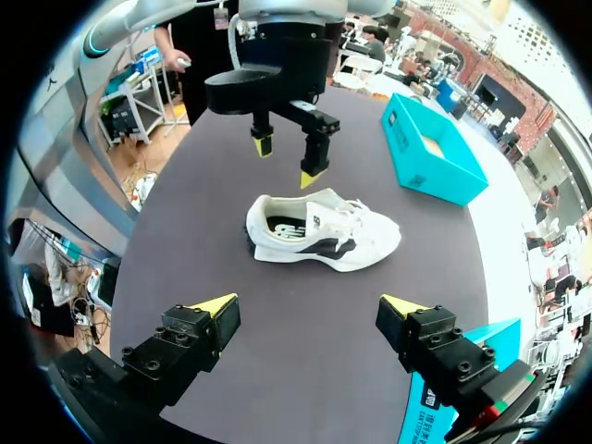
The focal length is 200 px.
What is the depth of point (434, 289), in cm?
37.1
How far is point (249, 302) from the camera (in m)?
0.304
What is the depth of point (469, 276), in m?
0.405
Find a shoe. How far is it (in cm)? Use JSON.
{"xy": [319, 232], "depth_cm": 27.6}
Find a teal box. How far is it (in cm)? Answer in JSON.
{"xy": [430, 153], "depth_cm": 37.3}
